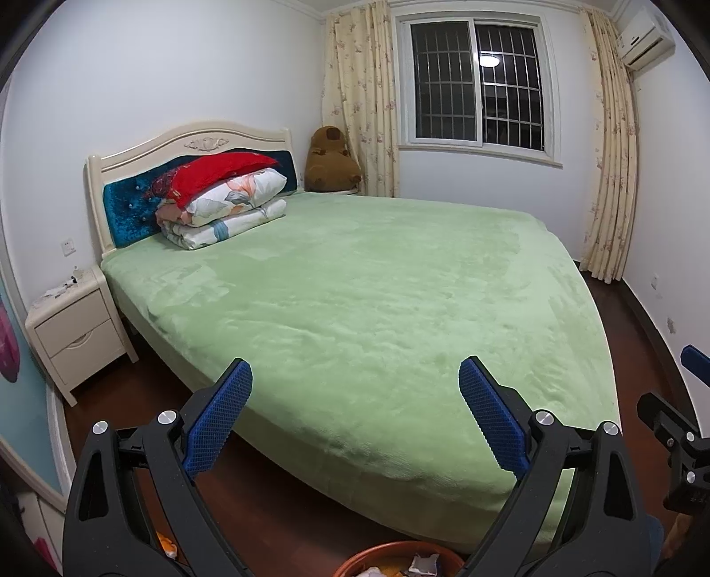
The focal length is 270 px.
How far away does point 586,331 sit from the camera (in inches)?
16.79

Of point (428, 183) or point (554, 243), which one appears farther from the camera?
point (428, 183)

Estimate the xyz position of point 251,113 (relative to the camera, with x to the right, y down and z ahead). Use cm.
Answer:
(-85.1, -140.9, 176.0)

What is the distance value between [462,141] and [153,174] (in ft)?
8.040

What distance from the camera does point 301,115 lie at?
2212 mm

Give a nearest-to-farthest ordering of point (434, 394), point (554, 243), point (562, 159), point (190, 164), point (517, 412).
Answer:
point (517, 412) < point (434, 394) < point (554, 243) < point (190, 164) < point (562, 159)

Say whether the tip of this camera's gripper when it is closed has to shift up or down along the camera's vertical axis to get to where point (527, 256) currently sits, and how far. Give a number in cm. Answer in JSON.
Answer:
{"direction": "up", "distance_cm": 14.6}

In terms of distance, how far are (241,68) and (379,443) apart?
8.181ft

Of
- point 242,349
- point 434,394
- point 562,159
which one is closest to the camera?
point 434,394

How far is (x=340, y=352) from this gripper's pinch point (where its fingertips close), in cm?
32.0

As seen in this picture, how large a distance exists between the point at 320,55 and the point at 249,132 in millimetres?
1373

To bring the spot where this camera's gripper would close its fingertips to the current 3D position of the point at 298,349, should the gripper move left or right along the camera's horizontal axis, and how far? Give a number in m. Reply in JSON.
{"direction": "left", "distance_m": 0.098}

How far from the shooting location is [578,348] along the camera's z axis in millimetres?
386

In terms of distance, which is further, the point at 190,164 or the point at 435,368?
the point at 190,164

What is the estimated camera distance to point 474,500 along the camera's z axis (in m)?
0.228

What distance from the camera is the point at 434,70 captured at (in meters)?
2.007

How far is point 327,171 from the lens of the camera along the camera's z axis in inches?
91.79

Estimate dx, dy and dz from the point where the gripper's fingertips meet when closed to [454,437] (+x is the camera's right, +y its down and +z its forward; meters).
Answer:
(0.118, 0.145, 0.150)

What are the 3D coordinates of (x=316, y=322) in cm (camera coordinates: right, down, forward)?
(-7.9, 6.5, 53.0)

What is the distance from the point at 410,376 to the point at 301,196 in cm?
204.0

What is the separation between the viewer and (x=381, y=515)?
0.332 meters

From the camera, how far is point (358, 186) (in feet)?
8.448

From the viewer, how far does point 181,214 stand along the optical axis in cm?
101.0

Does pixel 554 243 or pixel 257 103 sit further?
pixel 257 103

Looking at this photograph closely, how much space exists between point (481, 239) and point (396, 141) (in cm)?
171.3

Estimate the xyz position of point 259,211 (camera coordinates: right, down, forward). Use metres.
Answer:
(-0.530, -0.419, 1.381)

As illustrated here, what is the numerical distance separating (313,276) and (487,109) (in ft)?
8.108
